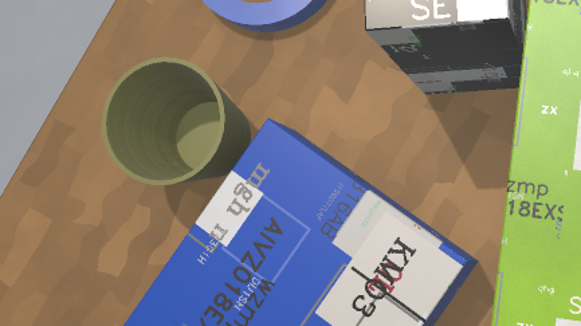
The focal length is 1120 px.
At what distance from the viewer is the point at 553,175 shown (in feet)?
1.51

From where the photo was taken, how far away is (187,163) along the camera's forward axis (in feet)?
2.62

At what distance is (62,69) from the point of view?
180.2 cm

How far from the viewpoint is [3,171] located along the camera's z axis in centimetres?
181.1

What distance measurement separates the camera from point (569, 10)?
464 mm

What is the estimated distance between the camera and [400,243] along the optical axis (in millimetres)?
686

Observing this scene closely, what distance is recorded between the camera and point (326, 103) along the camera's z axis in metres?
0.78

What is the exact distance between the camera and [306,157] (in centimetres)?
70.7

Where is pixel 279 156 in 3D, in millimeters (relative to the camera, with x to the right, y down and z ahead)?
(-7, -4, 711)

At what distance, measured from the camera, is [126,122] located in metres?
0.74
